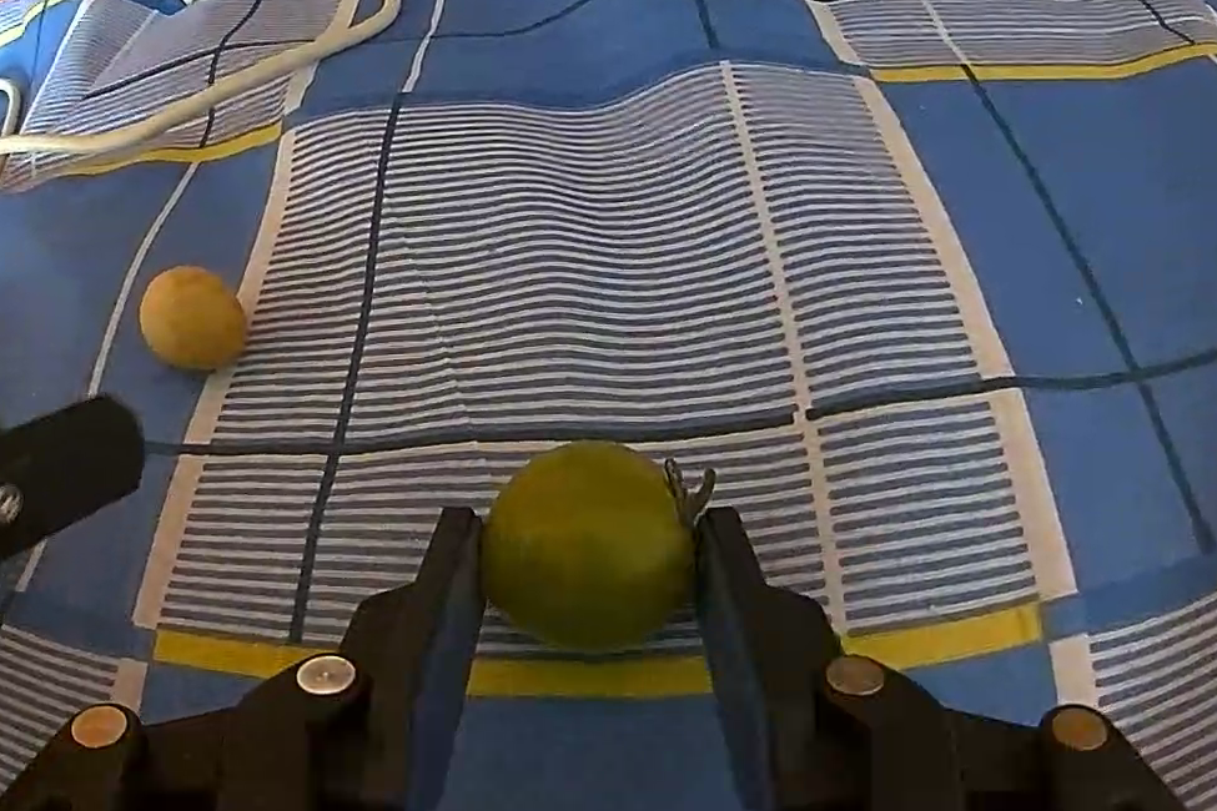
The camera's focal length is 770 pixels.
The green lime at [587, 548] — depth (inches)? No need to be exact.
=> 4 in
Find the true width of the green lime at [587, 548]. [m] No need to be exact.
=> 0.03 m
